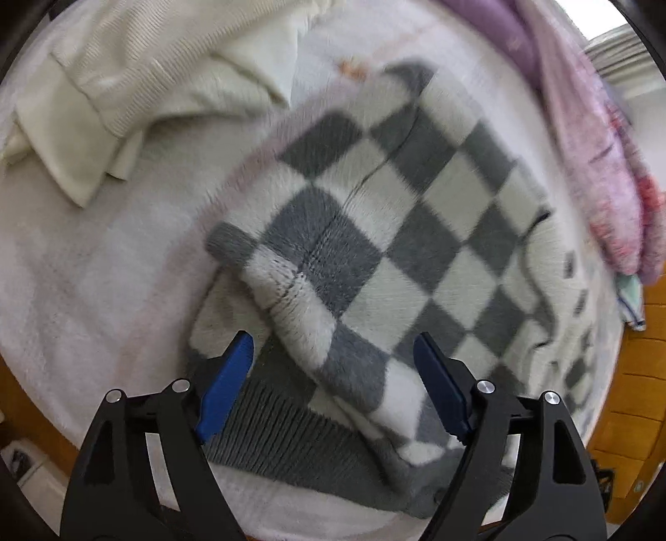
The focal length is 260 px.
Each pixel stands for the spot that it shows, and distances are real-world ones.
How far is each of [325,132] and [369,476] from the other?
0.26m

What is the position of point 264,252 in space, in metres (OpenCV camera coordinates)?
(-0.036, -0.008, 0.126)

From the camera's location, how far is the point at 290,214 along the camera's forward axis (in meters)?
0.14

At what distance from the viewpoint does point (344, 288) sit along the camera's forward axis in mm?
147

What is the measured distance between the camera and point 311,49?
0.511 feet

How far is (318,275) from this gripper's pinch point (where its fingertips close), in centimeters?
3.3

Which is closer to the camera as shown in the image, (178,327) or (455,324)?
(178,327)

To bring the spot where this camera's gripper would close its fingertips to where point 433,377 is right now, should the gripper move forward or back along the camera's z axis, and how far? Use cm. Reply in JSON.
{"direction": "back", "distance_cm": 4.5}

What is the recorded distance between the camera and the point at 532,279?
0.20 metres

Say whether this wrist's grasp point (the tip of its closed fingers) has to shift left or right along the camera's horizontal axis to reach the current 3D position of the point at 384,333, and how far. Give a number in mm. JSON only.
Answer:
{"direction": "right", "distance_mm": 31}

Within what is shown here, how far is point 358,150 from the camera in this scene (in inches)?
6.06

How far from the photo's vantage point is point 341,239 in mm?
146

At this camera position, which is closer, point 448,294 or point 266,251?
point 266,251

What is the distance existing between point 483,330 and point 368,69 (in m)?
0.24

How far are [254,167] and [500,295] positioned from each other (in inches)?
8.44

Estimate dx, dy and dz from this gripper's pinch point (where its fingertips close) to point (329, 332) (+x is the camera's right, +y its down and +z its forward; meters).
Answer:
(-0.003, 0.001, 0.009)

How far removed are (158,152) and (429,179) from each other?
0.19 m

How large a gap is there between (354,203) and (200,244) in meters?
0.09

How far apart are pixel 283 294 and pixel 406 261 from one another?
0.08m

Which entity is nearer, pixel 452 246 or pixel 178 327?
pixel 178 327

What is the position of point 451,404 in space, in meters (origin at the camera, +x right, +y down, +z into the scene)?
(0.038, 0.044, 0.068)

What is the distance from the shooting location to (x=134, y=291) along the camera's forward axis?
0.12m

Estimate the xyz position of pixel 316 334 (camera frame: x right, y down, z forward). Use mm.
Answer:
(-10, 36, 135)

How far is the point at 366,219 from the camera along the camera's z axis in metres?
0.15

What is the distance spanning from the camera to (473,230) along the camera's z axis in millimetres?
181
